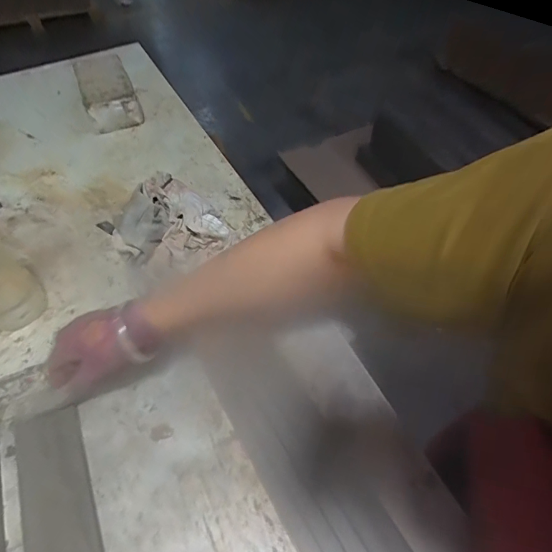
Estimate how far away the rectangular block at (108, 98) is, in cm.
86.8
